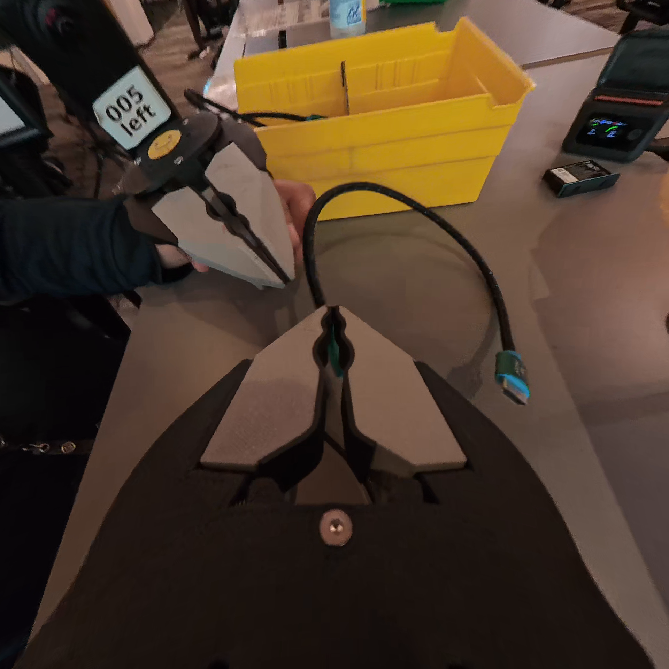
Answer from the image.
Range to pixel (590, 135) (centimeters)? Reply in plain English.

Pixel (590, 135) sits 31.2 centimeters from the camera.

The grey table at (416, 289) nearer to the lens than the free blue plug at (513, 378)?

no

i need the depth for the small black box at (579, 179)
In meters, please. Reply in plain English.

Measured from the camera, the small black box at (579, 179) is 0.291 meters away.

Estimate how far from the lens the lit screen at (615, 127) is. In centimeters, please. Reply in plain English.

The lit screen at (615, 127) appears at a camera distance of 29.6 centimeters.

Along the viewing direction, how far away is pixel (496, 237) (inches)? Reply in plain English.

Measured from the camera, pixel (496, 237) is 10.9 inches away.

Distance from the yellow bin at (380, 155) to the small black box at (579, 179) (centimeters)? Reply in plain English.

The actual distance between the small black box at (579, 179) and the yellow bin at (380, 155) is close to 21.4 centimeters.

